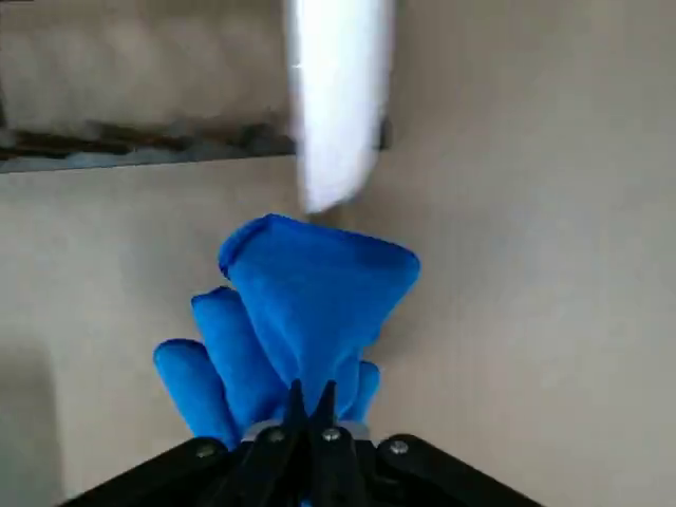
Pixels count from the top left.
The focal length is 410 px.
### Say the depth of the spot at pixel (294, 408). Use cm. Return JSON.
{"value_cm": 13}

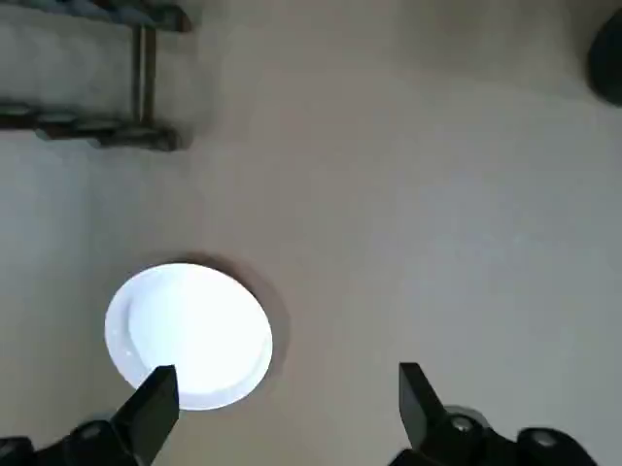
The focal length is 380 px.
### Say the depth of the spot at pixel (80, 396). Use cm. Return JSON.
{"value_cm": 45}

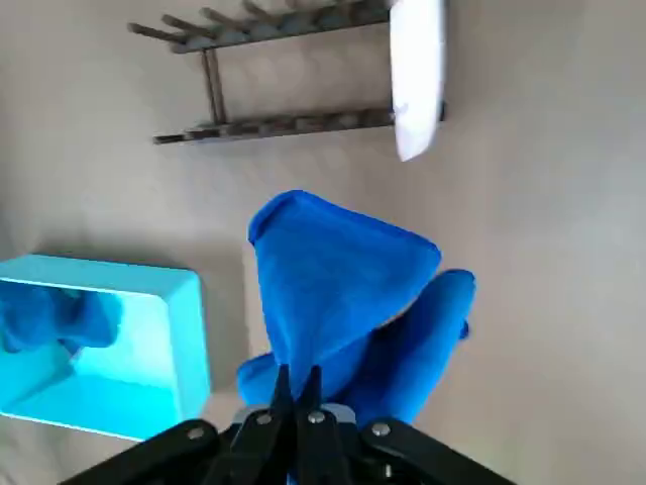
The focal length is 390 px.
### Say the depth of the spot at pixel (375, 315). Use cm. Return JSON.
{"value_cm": 16}

